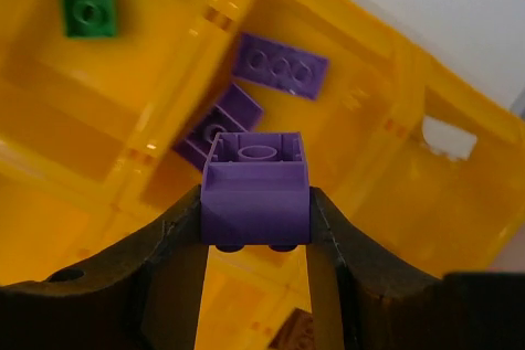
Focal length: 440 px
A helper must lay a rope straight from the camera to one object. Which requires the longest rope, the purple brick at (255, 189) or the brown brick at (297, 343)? the brown brick
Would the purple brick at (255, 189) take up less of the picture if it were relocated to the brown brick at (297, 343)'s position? yes
